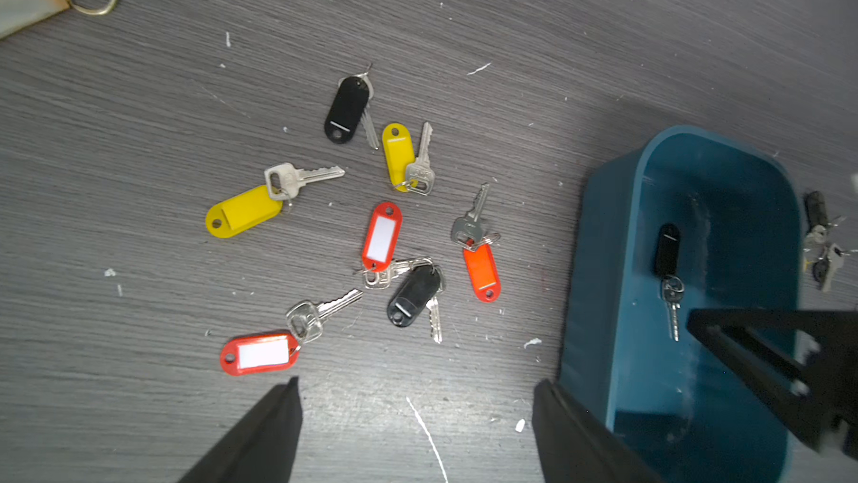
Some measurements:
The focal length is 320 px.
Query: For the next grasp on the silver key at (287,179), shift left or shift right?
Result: left
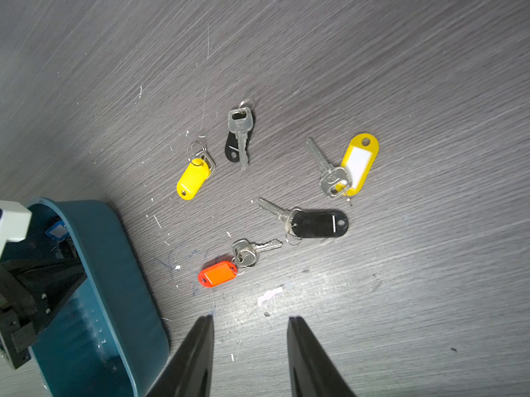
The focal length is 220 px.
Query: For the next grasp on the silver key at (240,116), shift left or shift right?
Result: left
